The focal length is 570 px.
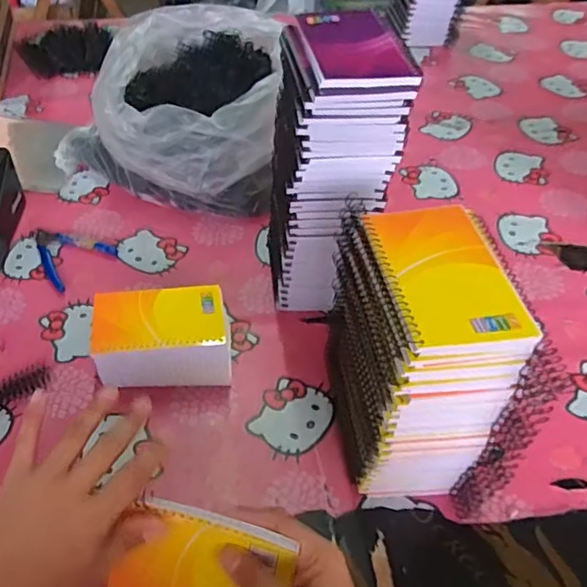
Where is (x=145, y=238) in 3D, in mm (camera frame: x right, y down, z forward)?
(-196, -72, 734)

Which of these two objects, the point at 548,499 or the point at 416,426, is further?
the point at 548,499

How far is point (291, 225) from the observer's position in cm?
57.1

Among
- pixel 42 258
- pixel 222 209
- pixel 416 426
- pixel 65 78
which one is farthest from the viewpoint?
pixel 65 78

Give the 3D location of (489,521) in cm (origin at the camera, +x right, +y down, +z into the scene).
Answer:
(16.7, 19.8, 52.8)

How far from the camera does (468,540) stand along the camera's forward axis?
0.514m

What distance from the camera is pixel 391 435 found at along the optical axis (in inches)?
17.40

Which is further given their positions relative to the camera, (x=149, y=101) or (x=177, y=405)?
(x=149, y=101)

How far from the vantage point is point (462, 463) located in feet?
1.614

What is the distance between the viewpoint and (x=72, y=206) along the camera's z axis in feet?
2.525

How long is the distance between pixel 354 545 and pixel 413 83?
38.4 centimetres

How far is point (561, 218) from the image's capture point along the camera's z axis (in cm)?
82.5

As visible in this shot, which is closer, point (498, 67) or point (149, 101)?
point (149, 101)

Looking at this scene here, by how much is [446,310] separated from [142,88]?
56.1 cm

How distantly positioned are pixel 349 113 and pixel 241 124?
0.254m

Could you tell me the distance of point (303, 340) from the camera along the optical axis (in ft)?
2.103

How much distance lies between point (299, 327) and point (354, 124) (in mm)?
247

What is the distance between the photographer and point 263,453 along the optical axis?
54.4 cm

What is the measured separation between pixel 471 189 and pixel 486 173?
51 millimetres

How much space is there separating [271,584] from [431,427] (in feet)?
0.533

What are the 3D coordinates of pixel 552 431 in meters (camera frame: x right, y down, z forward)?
(0.244, 0.132, 0.589)

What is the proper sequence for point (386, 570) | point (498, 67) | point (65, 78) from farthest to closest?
point (498, 67) → point (65, 78) → point (386, 570)

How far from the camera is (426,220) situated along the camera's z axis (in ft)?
1.484
